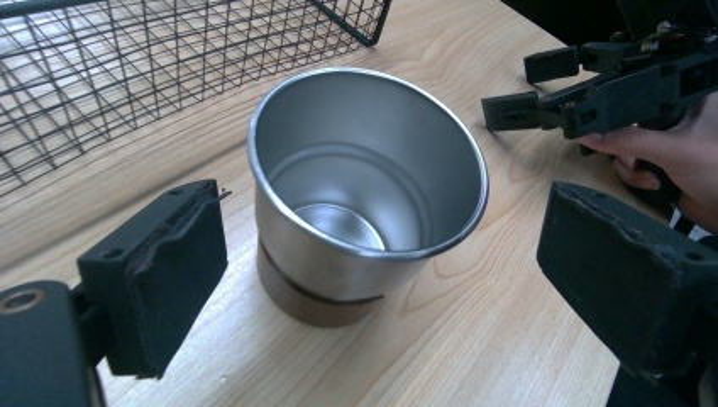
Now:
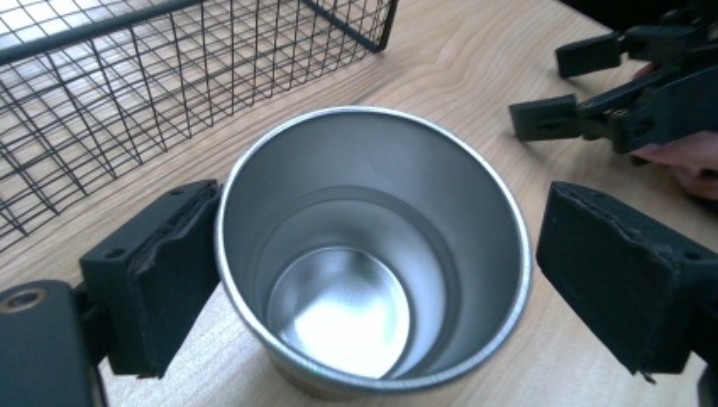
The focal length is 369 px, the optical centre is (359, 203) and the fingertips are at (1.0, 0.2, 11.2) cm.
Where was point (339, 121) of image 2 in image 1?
[337, 80]
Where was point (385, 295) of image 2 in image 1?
[369, 242]
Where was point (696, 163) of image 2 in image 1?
[630, 154]
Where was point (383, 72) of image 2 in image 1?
[374, 63]
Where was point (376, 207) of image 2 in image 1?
[365, 162]
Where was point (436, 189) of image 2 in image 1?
[414, 143]
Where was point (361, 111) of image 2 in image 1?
[356, 72]
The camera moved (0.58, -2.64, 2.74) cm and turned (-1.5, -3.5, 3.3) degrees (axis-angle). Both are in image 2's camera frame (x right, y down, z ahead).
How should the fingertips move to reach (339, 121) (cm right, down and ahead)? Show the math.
Match in image 1: (337, 80)
Lens distortion: small
Without the rotation = (337, 80) rotated by (1.5, 3.5, -3.3) degrees = (352, 70)
Parallax in y = 70 - 121 = -51 px
Pixels from centre = 70 - 203 = -133 px
Depth = (focal length * move down - pixels from centre * move ahead) / parallax = (369 * (-2.64) - (-133) * 2.74) / (-51) = (-974.16 - (-364.42)) / (-51) = -609.74 / (-51) = 12.0 cm
Right of the camera = (x - centre x) * depth / focal length = (339 - 359) * 12.0 / 369 = -0.7 cm
Down from the camera = (y - centre y) * depth / focal length = (121 - 203) * 12.0 / 369 = -2.7 cm
Offset = (right, down, depth) - fingertips = (-0.7, -2.7, 12.0) - (1.0, 0.2, 11.2) = (-1.7, -2.9, 0.8) cm
Between the fingers? no
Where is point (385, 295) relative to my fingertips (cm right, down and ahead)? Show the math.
Match in image 1: (369, 242)
Lens distortion: small
Without the rotation = (369, 242) rotated by (1.5, 3.5, -3.3) degrees = (394, 231)
Parallax in y = 231 - 295 = -64 px
Pixels from centre = 231 - 203 = 28 px
Depth = (focal length * move down - pixels from centre * move ahead) / parallax = (369 * (-2.64) - 28 * 2.74) / (-64) = (-974.16 - 76.72) / (-64) = -1050.88 / (-64) = 16.4 cm
Right of the camera = (x - centre x) * depth / focal length = (385 - 359) * 16.4 / 369 = 1.2 cm
Down from the camera = (y - centre y) * depth / focal length = (295 - 203) * 16.4 / 369 = 4.1 cm
Offset = (right, down, depth) - fingertips = (1.2, 4.1, 16.4) - (1.0, 0.2, 11.2) = (0.2, 3.9, 5.2) cm
Between the fingers? no
